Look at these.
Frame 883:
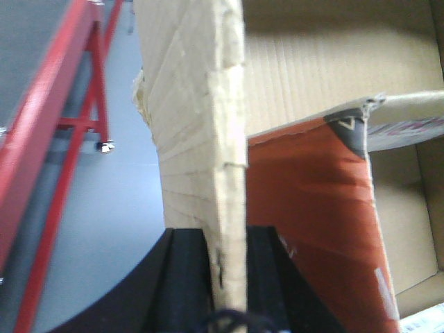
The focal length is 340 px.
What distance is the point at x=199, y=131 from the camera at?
4.2 inches

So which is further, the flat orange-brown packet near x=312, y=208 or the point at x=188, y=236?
The flat orange-brown packet near x=312, y=208

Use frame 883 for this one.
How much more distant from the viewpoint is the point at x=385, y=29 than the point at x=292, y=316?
10.4 inches

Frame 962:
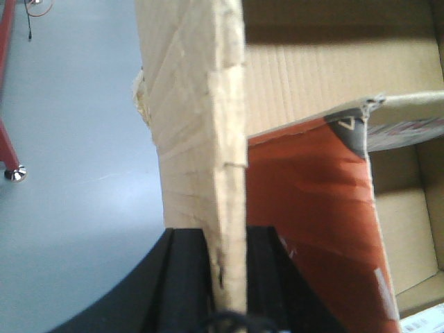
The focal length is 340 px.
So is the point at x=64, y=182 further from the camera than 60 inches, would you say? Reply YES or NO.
NO

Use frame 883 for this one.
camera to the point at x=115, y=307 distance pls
2.9 inches

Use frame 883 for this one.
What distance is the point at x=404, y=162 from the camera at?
13.4 inches

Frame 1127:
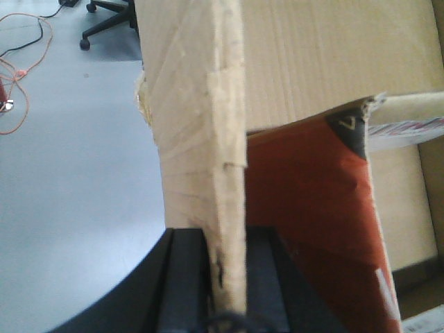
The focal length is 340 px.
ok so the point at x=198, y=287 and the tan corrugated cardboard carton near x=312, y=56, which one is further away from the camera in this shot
The tan corrugated cardboard carton near x=312, y=56

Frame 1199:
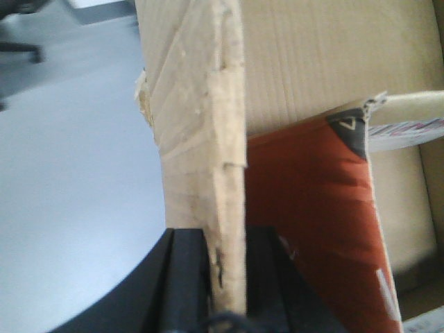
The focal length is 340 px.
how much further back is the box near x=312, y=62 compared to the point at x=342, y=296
4.8 inches

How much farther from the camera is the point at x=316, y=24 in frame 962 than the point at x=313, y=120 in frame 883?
6.3 inches

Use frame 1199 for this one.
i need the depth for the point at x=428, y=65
13.0 inches

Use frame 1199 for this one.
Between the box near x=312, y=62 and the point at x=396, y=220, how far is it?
6.3 inches

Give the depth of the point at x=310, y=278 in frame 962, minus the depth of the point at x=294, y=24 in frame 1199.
-4.3 inches

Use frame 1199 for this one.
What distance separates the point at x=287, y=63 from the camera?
11.7 inches

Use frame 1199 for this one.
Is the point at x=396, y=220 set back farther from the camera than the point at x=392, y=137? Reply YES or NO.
YES

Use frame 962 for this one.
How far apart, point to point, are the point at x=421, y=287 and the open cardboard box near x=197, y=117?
13.0 inches

